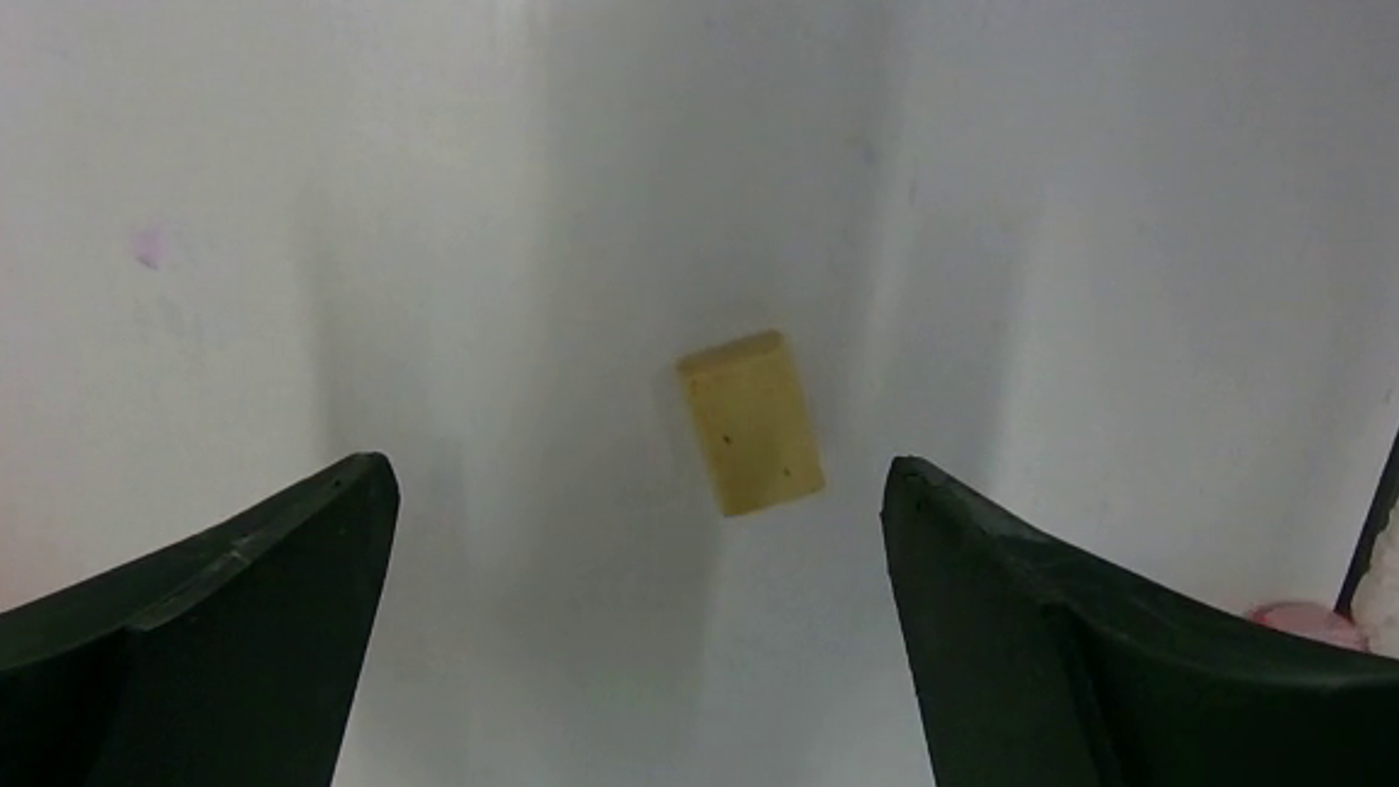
How much does the beige block measure along its longest side? (in m) Leave out the unit. 0.034
To pick up the beige block, how wide is it across? (in m) Leave out the unit. 0.022
